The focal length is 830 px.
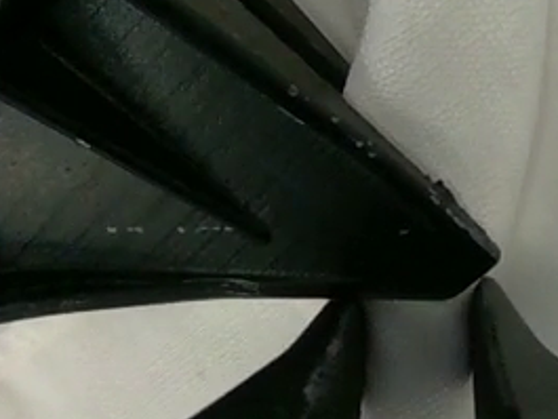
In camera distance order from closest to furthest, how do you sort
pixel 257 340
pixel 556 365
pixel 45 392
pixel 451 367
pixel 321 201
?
pixel 556 365, pixel 321 201, pixel 451 367, pixel 257 340, pixel 45 392

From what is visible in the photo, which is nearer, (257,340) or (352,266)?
(352,266)

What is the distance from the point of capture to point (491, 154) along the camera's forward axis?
135 mm

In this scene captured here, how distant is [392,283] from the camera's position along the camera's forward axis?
0.423 feet

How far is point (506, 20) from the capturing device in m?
0.13

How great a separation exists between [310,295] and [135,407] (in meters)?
0.10

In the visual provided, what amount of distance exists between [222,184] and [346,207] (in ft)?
0.06

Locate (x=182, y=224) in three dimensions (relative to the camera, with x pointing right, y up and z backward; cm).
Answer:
(-1.4, -0.2, -12.4)

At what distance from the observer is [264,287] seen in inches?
5.16

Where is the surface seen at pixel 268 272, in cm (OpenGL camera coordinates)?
(-0.1, -1.0, -12.9)

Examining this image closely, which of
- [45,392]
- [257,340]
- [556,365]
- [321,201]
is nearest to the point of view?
[556,365]

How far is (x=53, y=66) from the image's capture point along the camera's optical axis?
0.11m

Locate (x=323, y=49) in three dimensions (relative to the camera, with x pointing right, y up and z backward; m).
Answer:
(0.008, 0.030, -0.153)

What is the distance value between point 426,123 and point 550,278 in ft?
0.12

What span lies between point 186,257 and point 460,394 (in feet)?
0.19

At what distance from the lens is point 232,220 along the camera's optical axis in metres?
0.12

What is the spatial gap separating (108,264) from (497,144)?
0.06 meters

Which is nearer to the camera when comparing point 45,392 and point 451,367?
point 451,367

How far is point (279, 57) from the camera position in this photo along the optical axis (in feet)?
0.38

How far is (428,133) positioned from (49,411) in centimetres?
16.0

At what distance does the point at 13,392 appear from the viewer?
259 millimetres

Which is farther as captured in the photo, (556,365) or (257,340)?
(257,340)

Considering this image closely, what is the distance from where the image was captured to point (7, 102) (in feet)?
0.36
